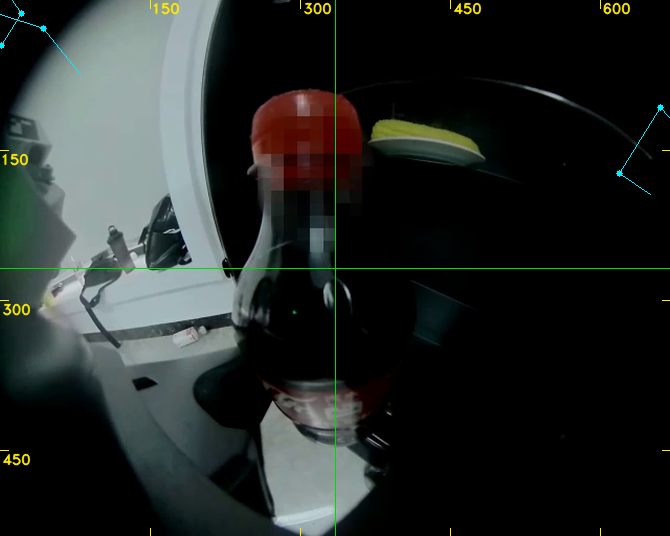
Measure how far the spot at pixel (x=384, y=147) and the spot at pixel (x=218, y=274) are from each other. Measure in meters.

0.720

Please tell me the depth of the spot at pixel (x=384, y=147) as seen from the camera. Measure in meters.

0.188

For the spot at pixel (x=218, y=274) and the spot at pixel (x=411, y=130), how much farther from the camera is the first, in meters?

0.417

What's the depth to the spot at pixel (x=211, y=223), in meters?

0.467

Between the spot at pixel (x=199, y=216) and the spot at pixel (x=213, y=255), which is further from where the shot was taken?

spot at pixel (x=213, y=255)

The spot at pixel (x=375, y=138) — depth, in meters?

0.191

